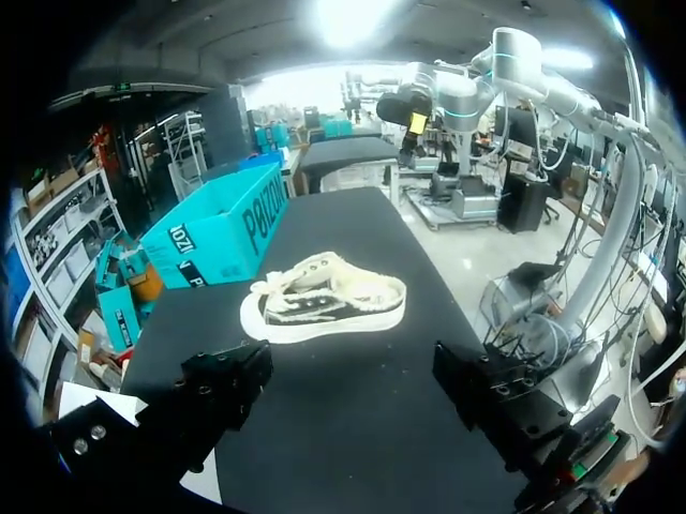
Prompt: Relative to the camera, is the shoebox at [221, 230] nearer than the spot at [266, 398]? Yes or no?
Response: no

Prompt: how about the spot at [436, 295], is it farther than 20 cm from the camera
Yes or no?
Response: yes

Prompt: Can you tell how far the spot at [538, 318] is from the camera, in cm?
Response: about 69.3 cm

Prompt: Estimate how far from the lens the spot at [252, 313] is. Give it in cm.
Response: about 31.0 cm

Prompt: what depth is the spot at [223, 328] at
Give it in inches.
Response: about 14.2 in

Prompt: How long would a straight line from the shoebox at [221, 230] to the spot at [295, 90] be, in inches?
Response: about 155.8 in

